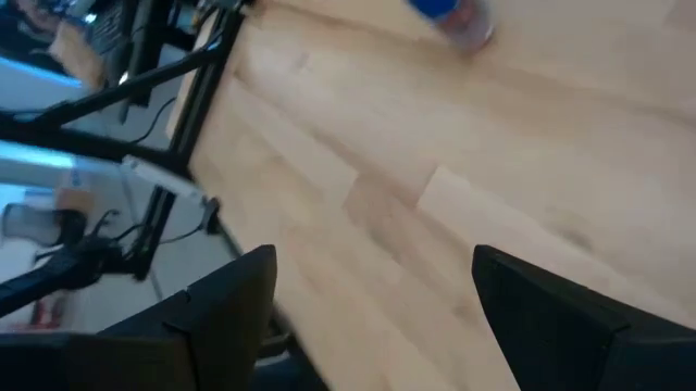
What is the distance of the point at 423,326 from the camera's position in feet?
0.956

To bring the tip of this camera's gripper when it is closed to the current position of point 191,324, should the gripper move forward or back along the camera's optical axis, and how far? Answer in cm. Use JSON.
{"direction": "back", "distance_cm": 4.9}

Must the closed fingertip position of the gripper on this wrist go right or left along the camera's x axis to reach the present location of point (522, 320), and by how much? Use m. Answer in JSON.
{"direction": "right", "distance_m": 0.031}

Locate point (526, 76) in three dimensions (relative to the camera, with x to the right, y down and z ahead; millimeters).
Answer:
(137, -91, 264)

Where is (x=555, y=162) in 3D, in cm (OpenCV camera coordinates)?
(14.5, -2.4, 24.1)

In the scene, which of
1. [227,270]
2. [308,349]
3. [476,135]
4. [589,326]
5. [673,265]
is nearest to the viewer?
[589,326]

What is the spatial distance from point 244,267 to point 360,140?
0.987ft

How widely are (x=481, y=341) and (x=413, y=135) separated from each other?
18.2 centimetres

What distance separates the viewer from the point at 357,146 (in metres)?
0.377

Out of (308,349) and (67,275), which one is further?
(67,275)

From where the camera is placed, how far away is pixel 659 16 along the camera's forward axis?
0.214 m

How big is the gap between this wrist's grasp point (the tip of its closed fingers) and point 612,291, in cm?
18.4

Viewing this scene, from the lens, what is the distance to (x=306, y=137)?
17.31 inches

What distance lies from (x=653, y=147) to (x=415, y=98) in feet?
0.598

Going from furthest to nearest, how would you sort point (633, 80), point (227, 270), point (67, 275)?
1. point (67, 275)
2. point (633, 80)
3. point (227, 270)

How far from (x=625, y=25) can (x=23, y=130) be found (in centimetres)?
71.7

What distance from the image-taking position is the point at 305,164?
1.422 feet

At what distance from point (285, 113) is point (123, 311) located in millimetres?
3629

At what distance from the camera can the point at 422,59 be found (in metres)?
0.334

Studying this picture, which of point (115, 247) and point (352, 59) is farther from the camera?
point (115, 247)

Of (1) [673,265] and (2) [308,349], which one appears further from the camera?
(2) [308,349]

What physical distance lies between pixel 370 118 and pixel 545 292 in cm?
31.2

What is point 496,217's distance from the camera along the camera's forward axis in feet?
0.865

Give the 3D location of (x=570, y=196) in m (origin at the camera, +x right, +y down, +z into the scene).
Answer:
(0.149, -0.001, 0.232)

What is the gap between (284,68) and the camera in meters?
0.499

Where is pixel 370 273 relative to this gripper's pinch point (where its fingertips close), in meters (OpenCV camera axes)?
(0.014, 0.054, 0.229)

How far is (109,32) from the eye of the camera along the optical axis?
96.6 centimetres
